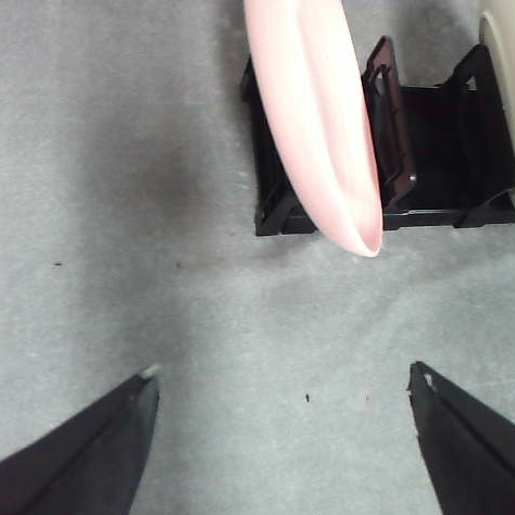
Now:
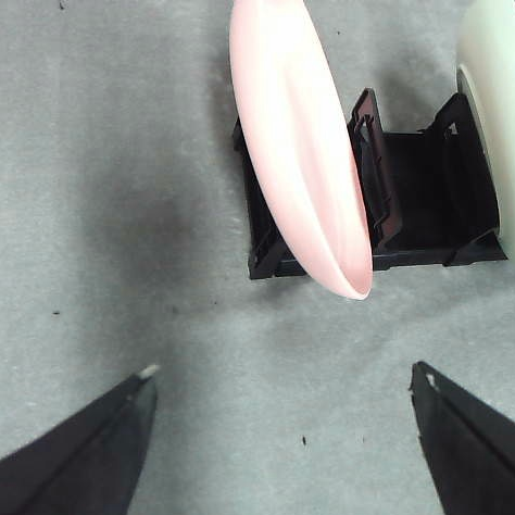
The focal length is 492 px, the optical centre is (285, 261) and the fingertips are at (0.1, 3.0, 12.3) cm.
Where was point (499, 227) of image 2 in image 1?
out of view
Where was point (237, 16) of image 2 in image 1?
out of view
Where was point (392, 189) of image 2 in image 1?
[407, 144]
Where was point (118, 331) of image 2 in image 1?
[121, 285]
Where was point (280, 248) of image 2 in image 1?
[288, 204]
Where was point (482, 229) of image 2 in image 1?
[497, 190]
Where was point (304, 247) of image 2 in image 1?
[316, 198]
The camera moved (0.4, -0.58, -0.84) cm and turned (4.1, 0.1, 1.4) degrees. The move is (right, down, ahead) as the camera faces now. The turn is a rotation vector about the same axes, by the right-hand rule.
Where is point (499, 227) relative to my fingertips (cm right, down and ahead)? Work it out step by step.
Same point in image 1: out of view, so can't triangulate
Depth ≈ 33.2 cm
Right of the camera = (x - centre x) × depth / focal length = (499 - 285) × 33.2 / 492 = 14.4 cm
Down from the camera = (y - centre y) × depth / focal length = (227 - 261) × 33.2 / 492 = -2.3 cm
Offset = (right, down, depth) - fingertips = (14.4, -2.3, 33.2) - (0.1, 3.0, 12.3) = (14.3, -5.3, 20.9) cm
Would closing now pinch that exact spot? no
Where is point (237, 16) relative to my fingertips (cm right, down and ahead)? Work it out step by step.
Same point in image 1: out of view, so can't triangulate
Depth ≈ 22.8 cm
Right of the camera = (x - centre x) × depth / focal length = (237 - 285) × 22.8 / 492 = -2.2 cm
Down from the camera = (y - centre y) × depth / focal length = (16 - 261) × 22.8 / 492 = -11.4 cm
Offset = (right, down, depth) - fingertips = (-2.2, -11.4, 22.8) - (0.1, 3.0, 12.3) = (-2.3, -14.4, 10.5) cm
Would closing now pinch that exact spot? no
